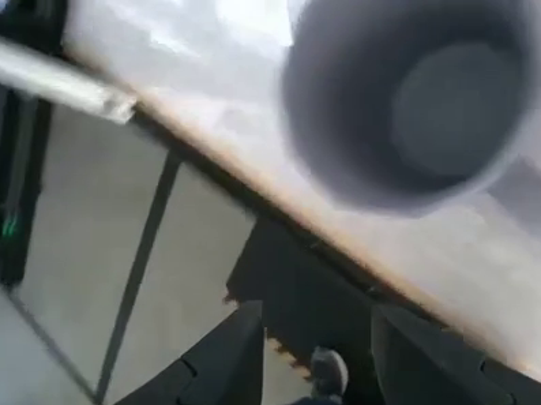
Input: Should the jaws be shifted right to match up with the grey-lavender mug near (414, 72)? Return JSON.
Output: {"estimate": true}
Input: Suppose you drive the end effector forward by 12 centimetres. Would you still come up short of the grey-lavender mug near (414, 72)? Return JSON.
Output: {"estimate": true}
